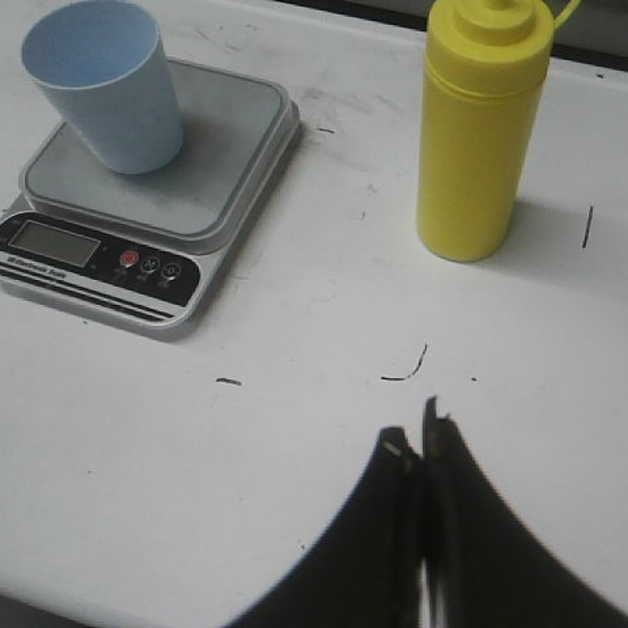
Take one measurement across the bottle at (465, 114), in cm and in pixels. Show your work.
Real size: about 6.2 cm
Edge pixels: (422, 101), (531, 135)
Size in the image = sqrt((531 - 422)^2 + (135 - 101)^2) = 114 px
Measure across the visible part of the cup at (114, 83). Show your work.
Real size: about 6.8 cm
Edge pixels: (67, 119), (163, 46)
Size in the image = sqrt((163 - 67)^2 + (119 - 46)^2) = 121 px
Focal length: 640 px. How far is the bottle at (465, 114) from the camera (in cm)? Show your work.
Distance = focal length * real size / size in the image = 640 * 6.2 / 114 = 34.8 cm
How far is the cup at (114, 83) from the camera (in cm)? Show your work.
Distance = focal length * real size / size in the image = 640 * 6.8 / 121 = 36.0 cm
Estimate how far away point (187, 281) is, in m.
0.401
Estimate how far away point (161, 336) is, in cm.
40.5
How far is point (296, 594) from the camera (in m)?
0.066
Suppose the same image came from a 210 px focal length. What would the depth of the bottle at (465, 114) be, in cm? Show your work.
Distance = focal length * real size / size in the image = 210 * 6.2 / 114 = 11.4 cm
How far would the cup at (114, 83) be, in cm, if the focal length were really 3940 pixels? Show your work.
Distance = focal length * real size / size in the image = 3940 * 6.8 / 121 = 221.4 cm
